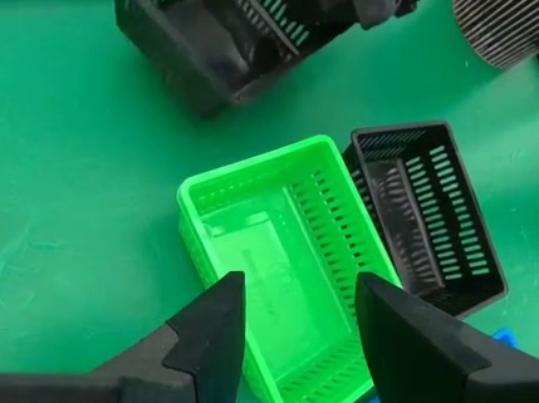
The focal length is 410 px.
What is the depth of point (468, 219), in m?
0.343
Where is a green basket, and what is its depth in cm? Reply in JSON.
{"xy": [285, 283], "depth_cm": 29.6}
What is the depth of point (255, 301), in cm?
28.2
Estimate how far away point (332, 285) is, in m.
0.309
